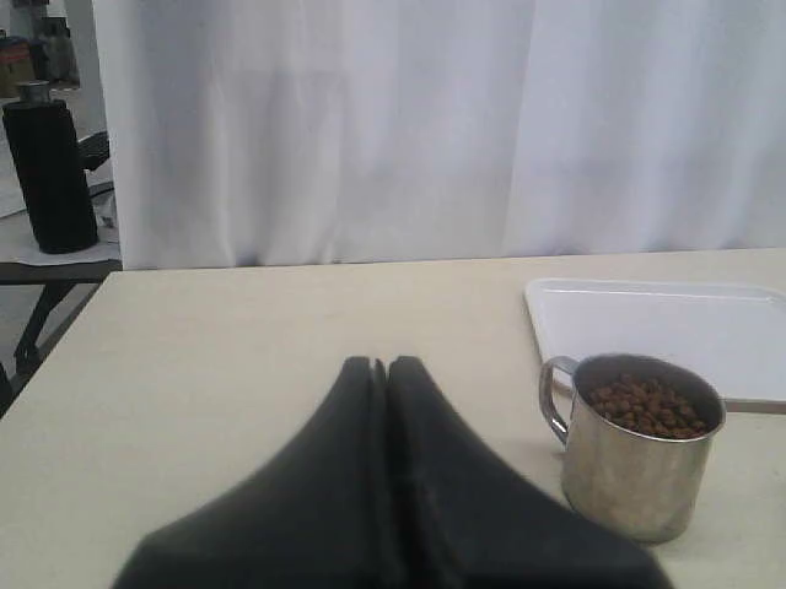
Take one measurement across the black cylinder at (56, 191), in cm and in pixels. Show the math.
Physical span ≈ 20.0 cm
Edges: (28, 83), (72, 252)
Span in pixels = √((72 - 28)² + (252 - 83)²) = 175 px
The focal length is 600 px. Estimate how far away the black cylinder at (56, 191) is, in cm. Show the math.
Distance from the camera = focal length · physical span / span in pixels = 600 · 20.0 / 175 = 68.6 cm
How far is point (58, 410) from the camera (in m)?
0.462
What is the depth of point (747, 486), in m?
0.393
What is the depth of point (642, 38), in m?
0.629
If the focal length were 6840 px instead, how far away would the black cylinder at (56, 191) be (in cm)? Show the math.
Distance from the camera = focal length · physical span / span in pixels = 6840 · 20.0 / 175 = 781.7 cm
